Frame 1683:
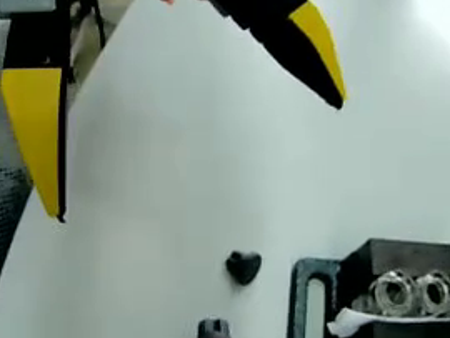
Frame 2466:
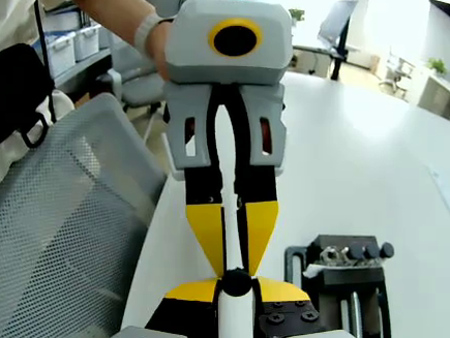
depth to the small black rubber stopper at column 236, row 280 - 10.8 cm
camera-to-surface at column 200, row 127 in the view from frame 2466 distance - 13.5 cm
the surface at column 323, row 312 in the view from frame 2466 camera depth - 17.0 cm
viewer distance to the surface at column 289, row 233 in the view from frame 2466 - 26.8 cm
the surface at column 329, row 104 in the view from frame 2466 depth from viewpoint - 54.6 cm
